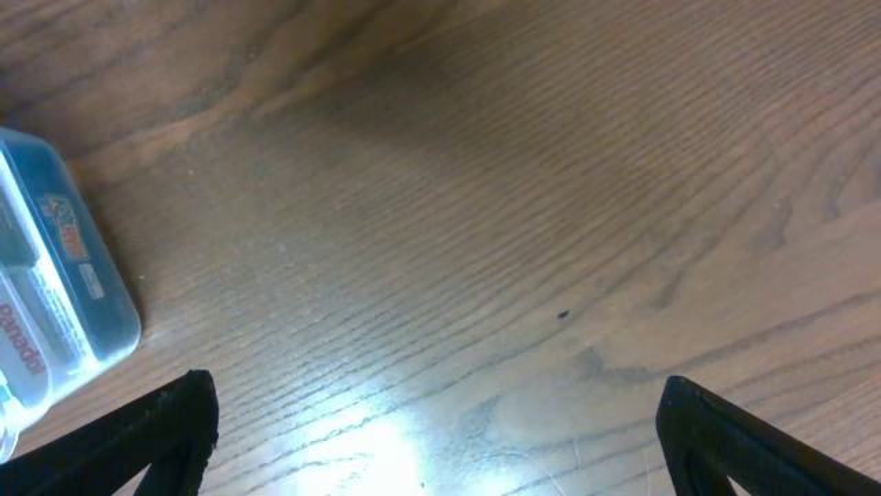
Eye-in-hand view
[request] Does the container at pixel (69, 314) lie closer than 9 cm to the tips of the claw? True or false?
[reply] False.
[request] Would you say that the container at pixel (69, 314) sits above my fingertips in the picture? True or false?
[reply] True.
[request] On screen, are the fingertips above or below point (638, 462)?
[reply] Above.
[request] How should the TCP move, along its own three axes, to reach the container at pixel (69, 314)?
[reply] Left: 15.3 cm; down: 3.1 cm; forward: 8.2 cm.
